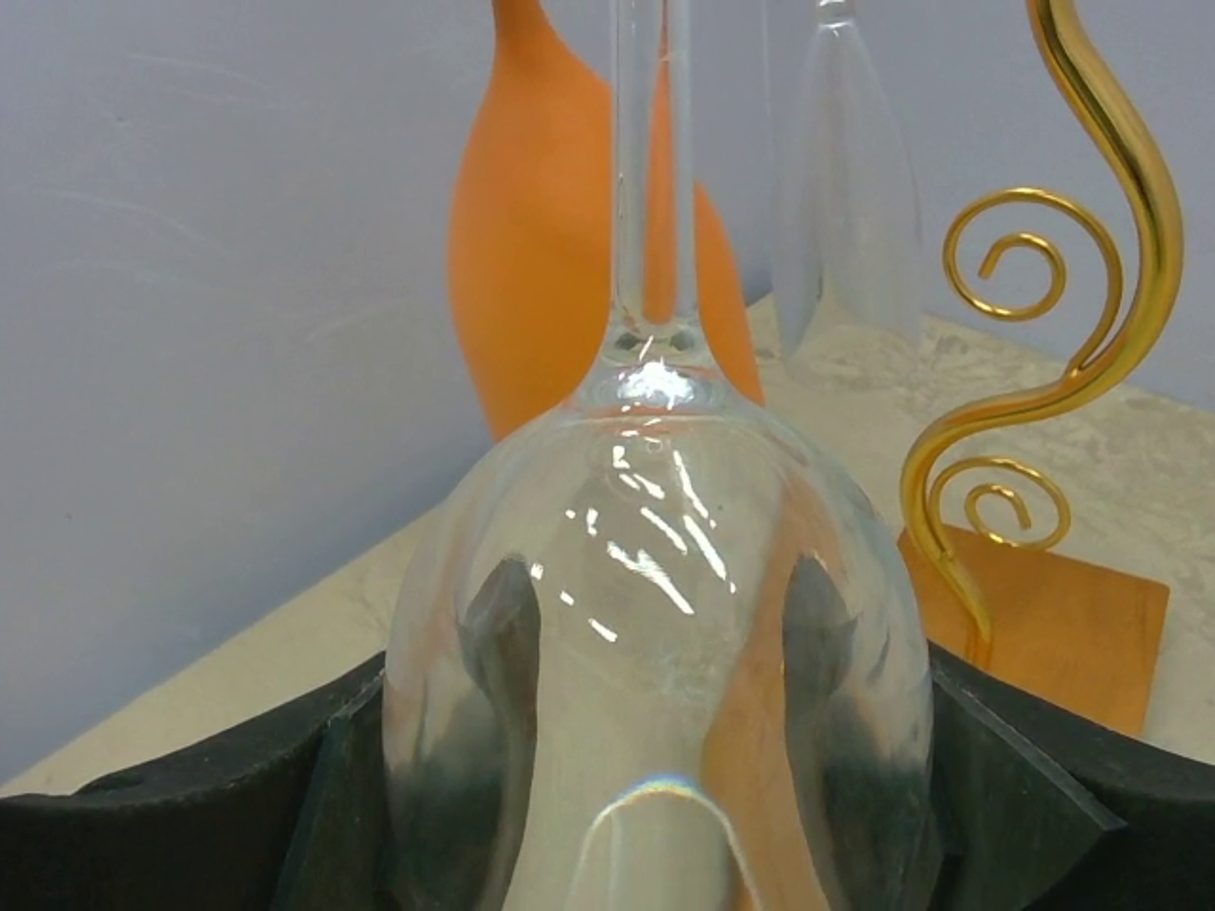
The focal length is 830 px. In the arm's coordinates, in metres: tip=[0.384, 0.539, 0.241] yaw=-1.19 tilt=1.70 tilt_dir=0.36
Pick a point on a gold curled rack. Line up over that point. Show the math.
Gold curled rack: at (1115, 350)
Going straight down, the gripper lands: below the image
Offset right in the image ≈ 0.111 m
Offset up in the image ≈ 0.075 m
Image right, in the arm's axes = (cos(yaw), sin(yaw)) = (cos(-1.19), sin(-1.19)) = (0.372, -0.928)
Image up, in the arm's axes = (-sin(yaw), cos(yaw)) = (0.928, 0.372)
Move = offset right × image right + offset up × image up = 0.111 × (0.372, -0.928) + 0.075 × (0.928, 0.372) = (0.111, -0.075) m
Goal = tip + move = (0.384, 0.539) + (0.111, -0.075) = (0.495, 0.464) m
Distance to move = √(0.111² + (-0.075)²) = 0.134 m
Lined up before moving (within 0.02 m)? 0.134 ≥ 0.02, so no
